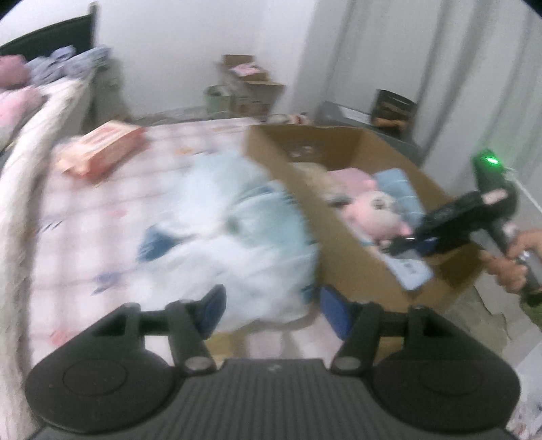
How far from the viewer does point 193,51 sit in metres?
1.50

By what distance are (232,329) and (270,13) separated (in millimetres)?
2120

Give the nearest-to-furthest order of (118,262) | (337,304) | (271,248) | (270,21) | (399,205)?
(337,304) < (271,248) < (118,262) < (399,205) < (270,21)

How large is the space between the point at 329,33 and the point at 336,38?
0.275ft

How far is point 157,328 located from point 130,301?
221 mm

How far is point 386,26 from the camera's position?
108.8 cm

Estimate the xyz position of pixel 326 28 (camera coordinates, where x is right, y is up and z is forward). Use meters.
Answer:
(0.346, 1.359, 1.283)

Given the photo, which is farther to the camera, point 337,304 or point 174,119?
point 174,119

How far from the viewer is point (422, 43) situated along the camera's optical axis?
3.179ft

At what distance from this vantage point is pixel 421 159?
1212 millimetres

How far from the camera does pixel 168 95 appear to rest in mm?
1647

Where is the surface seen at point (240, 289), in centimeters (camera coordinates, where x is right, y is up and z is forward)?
(-3.2, -5.5, 22.8)

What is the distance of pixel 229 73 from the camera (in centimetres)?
163.4

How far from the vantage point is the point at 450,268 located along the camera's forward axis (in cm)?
37.1

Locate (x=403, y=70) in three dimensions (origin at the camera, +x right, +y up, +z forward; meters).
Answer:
(0.769, 0.959, 1.158)

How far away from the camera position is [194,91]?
5.704 ft

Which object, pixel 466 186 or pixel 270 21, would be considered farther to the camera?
pixel 270 21

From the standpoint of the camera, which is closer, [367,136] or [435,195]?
[435,195]

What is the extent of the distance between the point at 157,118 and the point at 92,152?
1532 millimetres

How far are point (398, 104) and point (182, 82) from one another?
1.55m

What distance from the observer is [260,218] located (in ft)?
0.83

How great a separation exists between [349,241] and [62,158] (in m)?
0.53

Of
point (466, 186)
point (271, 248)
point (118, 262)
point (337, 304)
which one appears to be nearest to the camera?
point (337, 304)
